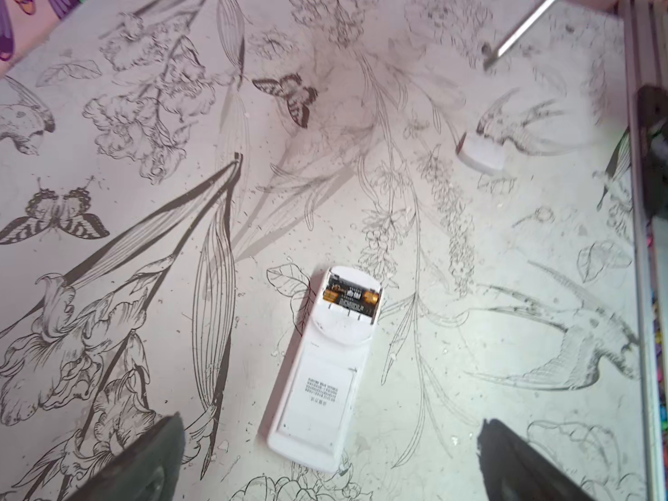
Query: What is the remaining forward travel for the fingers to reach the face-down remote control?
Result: 102 millimetres
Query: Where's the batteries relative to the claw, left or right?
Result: right
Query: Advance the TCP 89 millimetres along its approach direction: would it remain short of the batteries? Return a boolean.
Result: true
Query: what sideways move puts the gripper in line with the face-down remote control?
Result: left 8 millimetres
